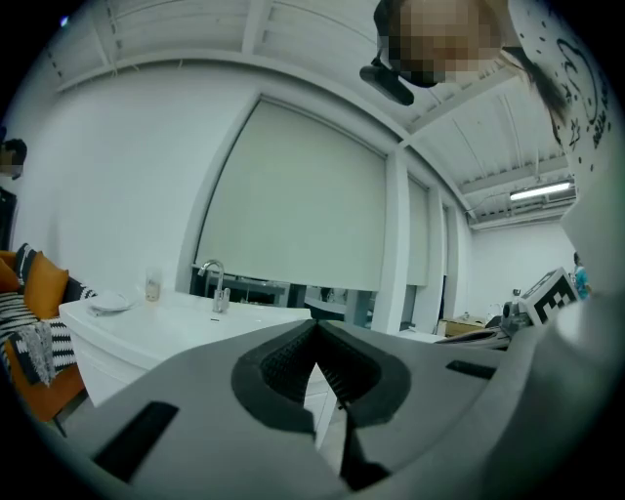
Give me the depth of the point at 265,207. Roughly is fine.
Looks like 97 cm.

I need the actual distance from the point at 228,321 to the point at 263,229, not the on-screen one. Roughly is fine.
About 60 cm.

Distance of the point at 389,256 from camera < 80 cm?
no

